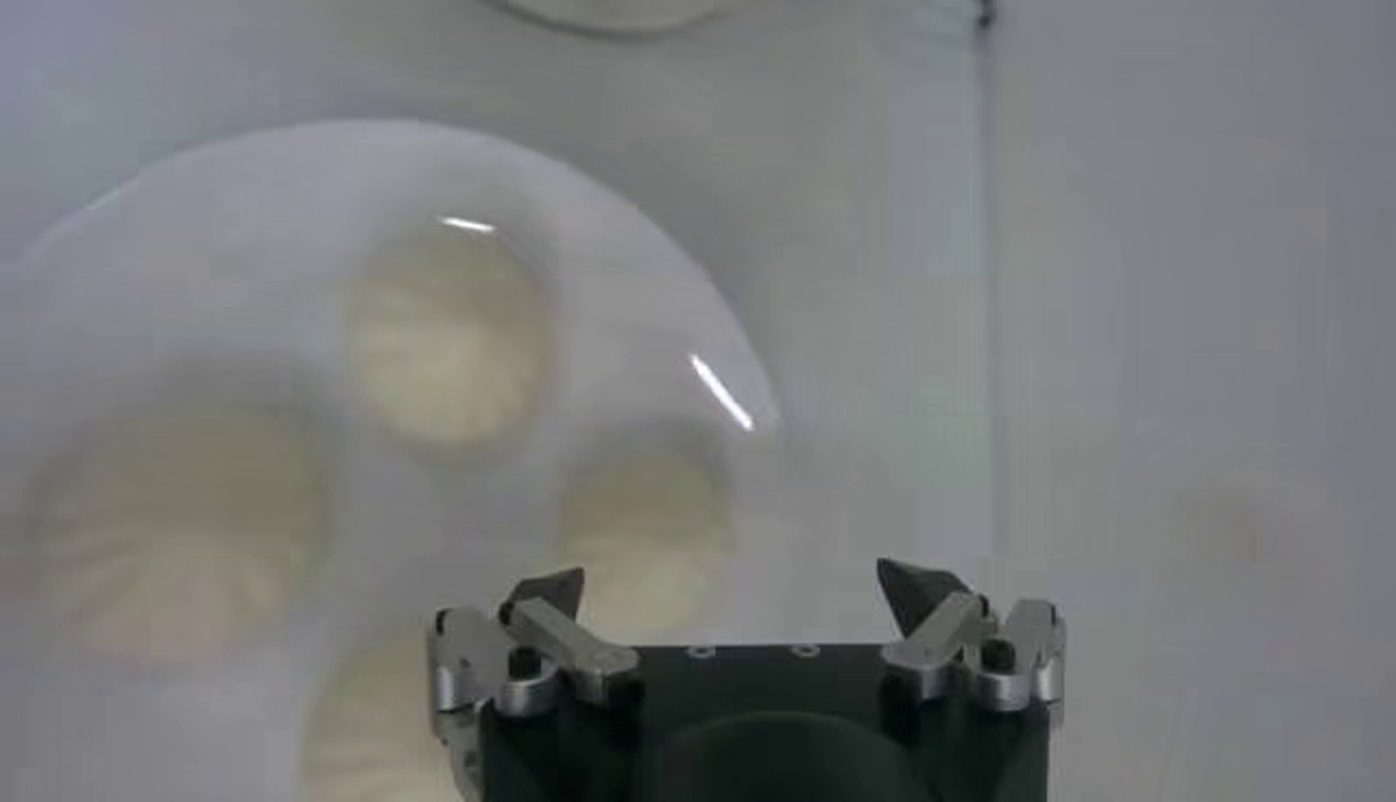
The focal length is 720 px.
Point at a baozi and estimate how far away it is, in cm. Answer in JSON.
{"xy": [448, 360], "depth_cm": 29.2}
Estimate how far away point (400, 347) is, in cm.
28.3
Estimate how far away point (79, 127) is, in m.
0.243
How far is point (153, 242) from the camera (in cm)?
23.2
